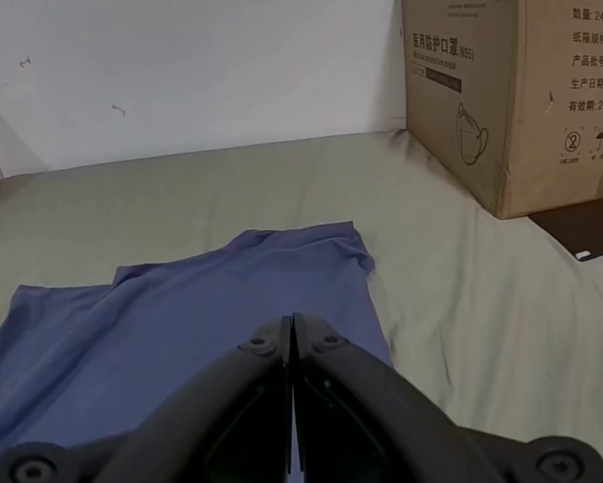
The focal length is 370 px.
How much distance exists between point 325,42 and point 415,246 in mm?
717

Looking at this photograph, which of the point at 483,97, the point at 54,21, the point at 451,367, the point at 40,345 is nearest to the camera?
the point at 451,367

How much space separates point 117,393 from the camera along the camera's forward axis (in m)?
0.395

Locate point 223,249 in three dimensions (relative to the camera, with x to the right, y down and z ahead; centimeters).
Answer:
(-13.3, 1.6, 63.4)

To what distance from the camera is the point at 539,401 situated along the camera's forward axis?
13.12 inches

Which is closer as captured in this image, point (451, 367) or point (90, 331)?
point (451, 367)

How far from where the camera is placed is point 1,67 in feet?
2.984

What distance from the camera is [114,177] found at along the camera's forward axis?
986 millimetres

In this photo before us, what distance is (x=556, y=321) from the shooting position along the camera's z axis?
0.415 meters

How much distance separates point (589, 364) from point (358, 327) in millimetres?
296

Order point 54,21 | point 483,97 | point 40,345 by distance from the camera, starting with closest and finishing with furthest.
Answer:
point 40,345
point 483,97
point 54,21

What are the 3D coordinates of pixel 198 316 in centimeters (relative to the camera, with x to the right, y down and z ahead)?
(-14.1, 10.8, 50.6)

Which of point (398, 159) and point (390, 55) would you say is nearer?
point (398, 159)

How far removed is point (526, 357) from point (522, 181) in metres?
0.351

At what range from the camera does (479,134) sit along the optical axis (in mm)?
661

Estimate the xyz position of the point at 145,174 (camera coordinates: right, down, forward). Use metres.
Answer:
(-0.447, -0.178, 0.989)

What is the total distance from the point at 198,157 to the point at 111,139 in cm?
33.3

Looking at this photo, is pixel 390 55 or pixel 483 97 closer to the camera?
pixel 483 97

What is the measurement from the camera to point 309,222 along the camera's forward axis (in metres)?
0.695

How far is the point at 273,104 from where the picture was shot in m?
1.074

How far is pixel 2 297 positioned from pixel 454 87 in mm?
1006

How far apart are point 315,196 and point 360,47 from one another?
54.8 cm

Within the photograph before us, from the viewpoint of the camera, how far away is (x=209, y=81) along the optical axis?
1019 millimetres
